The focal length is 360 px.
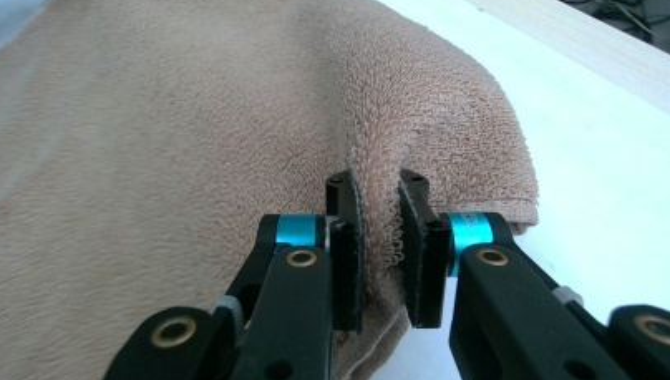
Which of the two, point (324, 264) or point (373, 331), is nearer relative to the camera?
point (324, 264)

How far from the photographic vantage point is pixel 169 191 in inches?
7.07

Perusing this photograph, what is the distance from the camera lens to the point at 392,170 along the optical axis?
0.355ft

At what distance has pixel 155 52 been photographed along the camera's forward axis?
9.21 inches

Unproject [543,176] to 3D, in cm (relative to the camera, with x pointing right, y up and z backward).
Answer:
(10.8, 0.7, -18.6)

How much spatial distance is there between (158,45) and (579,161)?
0.262m

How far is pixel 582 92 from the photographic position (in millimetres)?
213

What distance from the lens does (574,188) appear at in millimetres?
180

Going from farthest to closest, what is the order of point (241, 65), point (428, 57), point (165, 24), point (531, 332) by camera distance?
point (165, 24)
point (241, 65)
point (428, 57)
point (531, 332)

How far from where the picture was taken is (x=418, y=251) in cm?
7.9

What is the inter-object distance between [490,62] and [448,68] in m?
0.117

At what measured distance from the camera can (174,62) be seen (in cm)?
22.5

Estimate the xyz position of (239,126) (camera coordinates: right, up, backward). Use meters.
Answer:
(-0.049, 0.032, -0.185)

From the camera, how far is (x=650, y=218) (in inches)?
6.65

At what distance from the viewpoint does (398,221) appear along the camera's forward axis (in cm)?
9.9

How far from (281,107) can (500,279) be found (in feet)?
0.475

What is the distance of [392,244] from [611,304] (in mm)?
119

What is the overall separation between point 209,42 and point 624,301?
25.7 cm

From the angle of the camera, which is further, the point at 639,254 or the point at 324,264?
the point at 639,254

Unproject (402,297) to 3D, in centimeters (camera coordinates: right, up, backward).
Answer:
(1.8, -2.9, -9.6)

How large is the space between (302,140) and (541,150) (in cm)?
13.0

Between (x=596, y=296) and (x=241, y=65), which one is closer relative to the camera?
(x=596, y=296)

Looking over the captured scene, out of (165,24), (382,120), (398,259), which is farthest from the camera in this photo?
(165,24)
